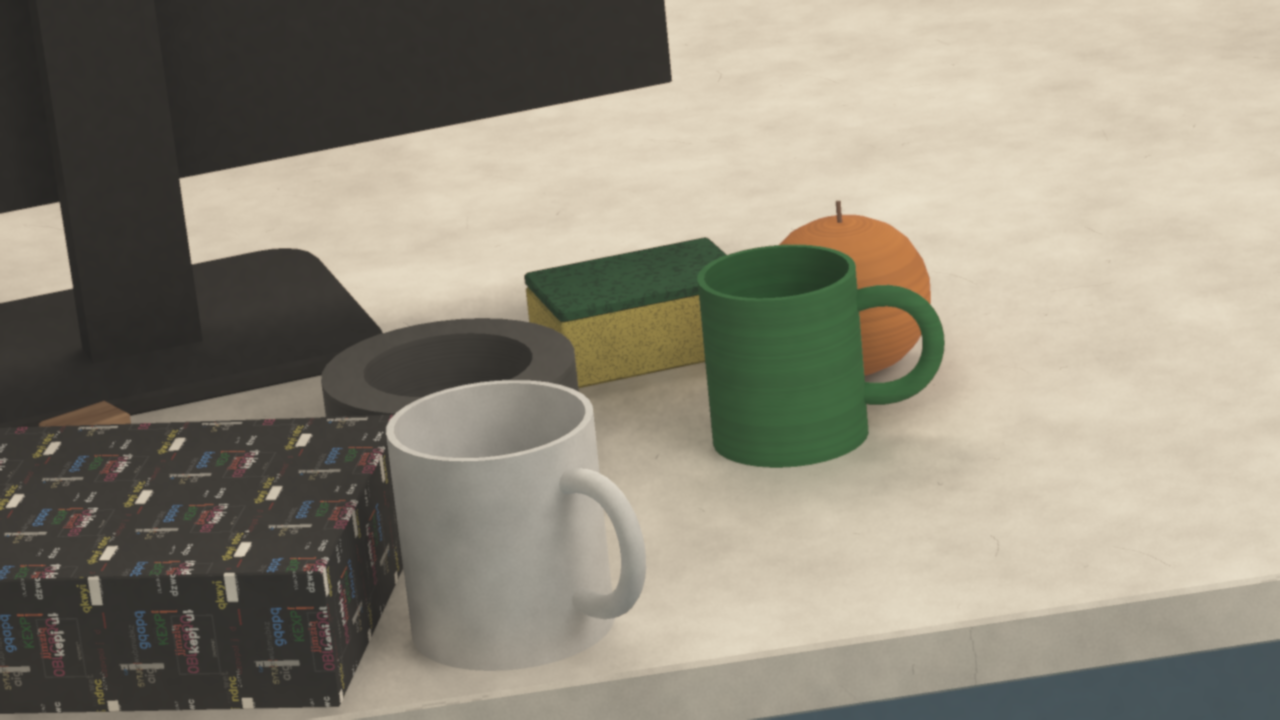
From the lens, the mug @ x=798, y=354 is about 1.7 metres away.
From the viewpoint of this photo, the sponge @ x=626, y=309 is 1.8 metres away.
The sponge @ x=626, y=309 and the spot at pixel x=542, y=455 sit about 0.3 metres from each other.
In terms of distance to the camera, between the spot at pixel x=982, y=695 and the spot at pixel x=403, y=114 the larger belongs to the spot at pixel x=982, y=695.
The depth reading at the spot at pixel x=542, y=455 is 1.5 metres.
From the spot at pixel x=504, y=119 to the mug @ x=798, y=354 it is 0.6 metres.
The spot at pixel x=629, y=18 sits 2.0 metres from the camera.
